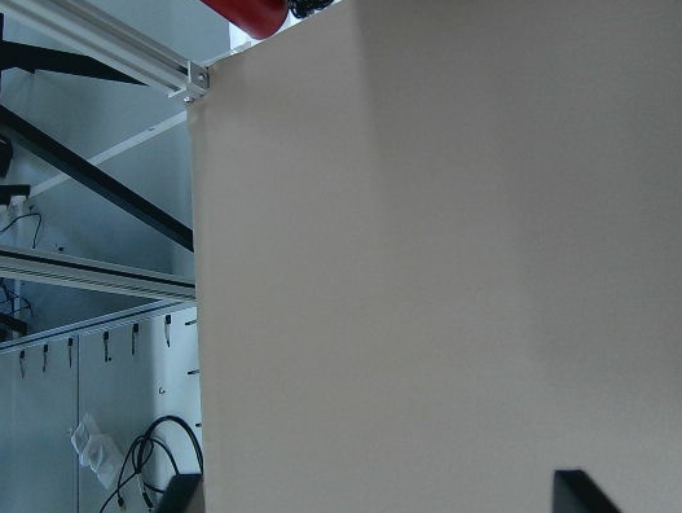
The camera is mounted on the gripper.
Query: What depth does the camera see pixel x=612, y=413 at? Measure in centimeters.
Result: Approx. 33.0 cm
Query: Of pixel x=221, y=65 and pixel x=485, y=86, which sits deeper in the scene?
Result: Pixel x=221, y=65
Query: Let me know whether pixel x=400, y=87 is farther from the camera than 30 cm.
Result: Yes
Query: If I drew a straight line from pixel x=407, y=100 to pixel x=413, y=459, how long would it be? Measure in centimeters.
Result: Approx. 24.5 cm
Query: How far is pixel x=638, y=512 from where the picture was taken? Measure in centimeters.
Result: Approx. 31.6 cm
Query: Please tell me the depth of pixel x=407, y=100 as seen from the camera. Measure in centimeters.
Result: Approx. 43.1 cm
